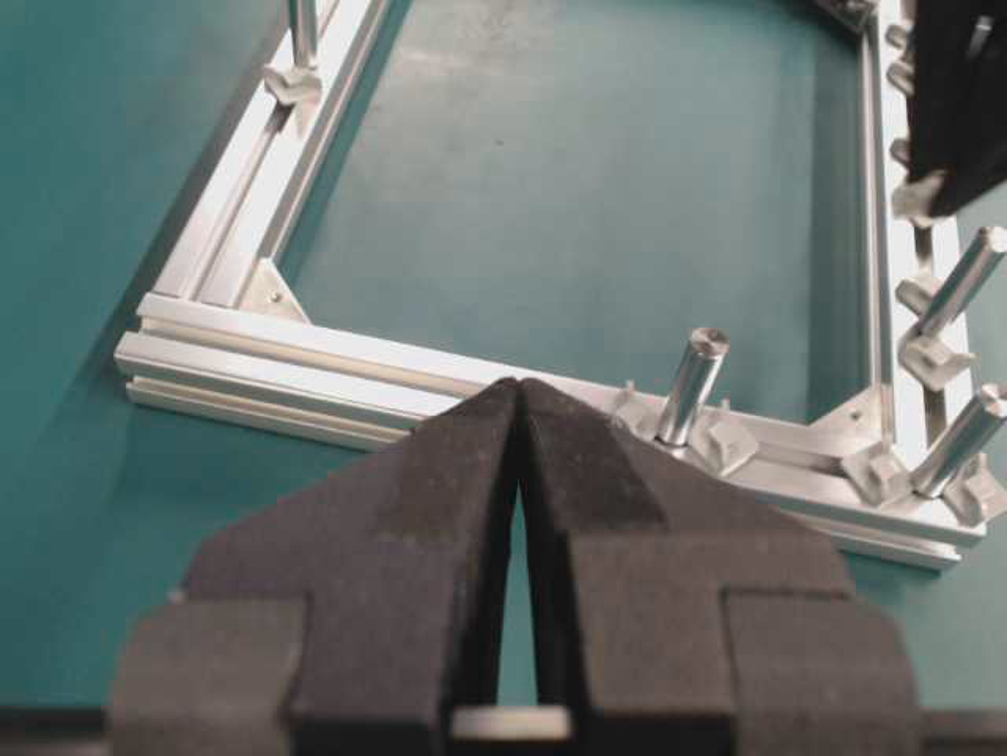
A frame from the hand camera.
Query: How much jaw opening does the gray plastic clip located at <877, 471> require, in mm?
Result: My estimate is 17 millimeters.
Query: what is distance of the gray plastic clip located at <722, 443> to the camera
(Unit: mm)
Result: I'd estimate 335 millimeters.
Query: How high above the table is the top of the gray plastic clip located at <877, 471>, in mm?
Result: It reaches 31 millimeters.
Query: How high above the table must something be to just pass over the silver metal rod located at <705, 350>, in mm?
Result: It reaches 79 millimeters.
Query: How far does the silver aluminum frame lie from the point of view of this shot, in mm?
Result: Maybe 353 millimeters.
